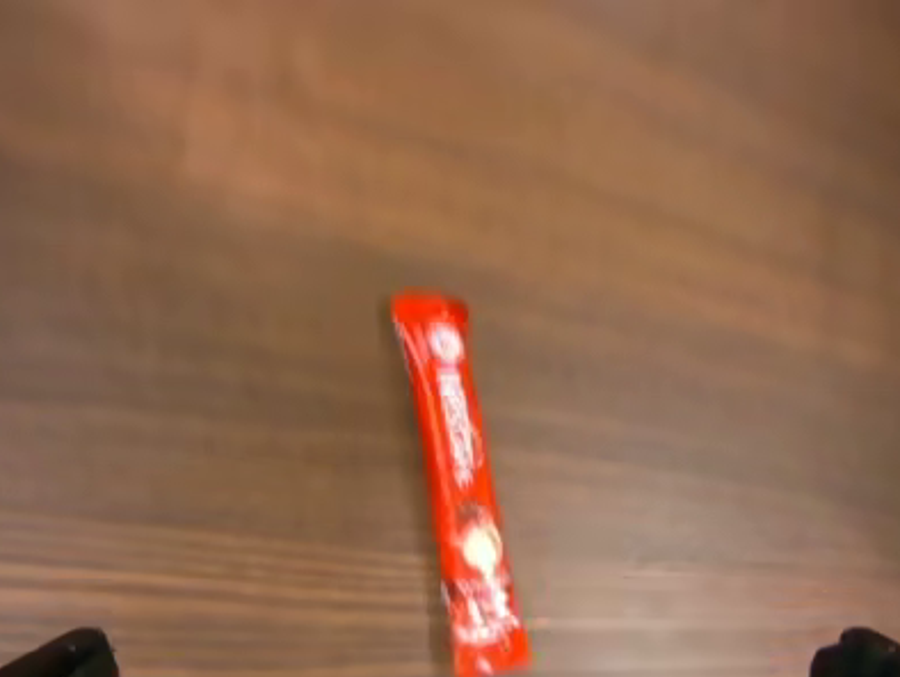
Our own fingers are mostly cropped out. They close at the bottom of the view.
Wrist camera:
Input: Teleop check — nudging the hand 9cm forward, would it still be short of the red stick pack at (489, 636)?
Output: yep
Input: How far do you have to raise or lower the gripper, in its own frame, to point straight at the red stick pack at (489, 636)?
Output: 13.6cm down
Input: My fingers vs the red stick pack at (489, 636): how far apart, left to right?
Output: 0.5cm right
